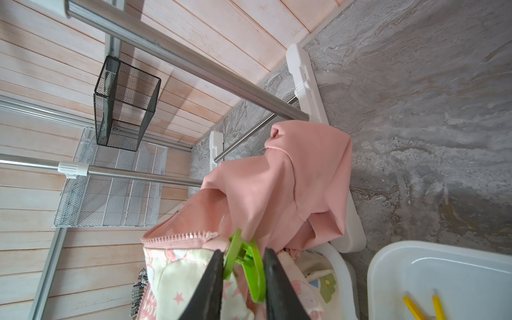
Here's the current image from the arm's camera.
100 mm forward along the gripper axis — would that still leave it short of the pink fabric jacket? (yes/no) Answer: No
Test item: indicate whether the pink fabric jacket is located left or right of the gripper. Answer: Right
